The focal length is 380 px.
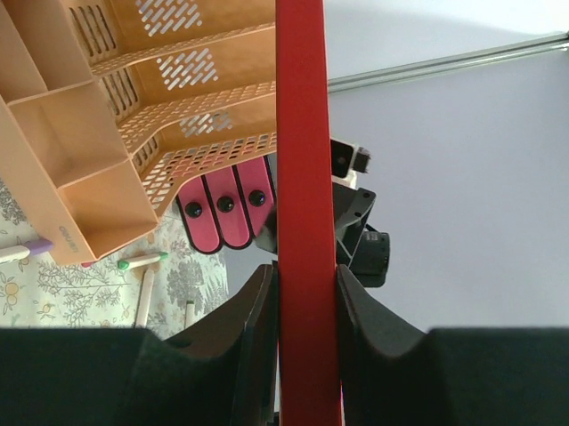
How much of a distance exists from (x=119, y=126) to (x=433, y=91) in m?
0.798

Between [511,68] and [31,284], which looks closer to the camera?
[31,284]

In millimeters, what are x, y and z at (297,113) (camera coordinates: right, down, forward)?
(5, -35, 136)

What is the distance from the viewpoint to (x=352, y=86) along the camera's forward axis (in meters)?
1.021

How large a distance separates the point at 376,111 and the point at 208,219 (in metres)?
0.562

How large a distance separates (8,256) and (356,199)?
1.062ft

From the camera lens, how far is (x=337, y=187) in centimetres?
42.8

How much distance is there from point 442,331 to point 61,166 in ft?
1.448

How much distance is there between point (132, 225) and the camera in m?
0.449

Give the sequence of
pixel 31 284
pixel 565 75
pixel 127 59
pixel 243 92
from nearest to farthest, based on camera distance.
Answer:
pixel 31 284, pixel 127 59, pixel 243 92, pixel 565 75

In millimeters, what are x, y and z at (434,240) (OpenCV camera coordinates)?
(374, 69, 931)

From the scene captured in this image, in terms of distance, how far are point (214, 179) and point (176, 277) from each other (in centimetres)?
18.1

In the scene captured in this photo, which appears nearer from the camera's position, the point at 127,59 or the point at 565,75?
the point at 127,59

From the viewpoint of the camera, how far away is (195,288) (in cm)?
72.9

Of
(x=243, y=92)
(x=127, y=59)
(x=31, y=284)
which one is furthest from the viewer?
(x=243, y=92)

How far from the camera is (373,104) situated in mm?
1016

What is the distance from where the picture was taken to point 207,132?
2.155ft

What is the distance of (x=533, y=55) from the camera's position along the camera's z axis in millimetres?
965

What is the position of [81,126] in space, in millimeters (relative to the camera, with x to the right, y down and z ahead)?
(-202, -86, 397)

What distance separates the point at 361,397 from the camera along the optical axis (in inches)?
2.74

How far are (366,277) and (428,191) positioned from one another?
0.552m

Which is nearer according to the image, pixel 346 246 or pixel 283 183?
pixel 283 183

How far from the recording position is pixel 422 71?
3.226ft
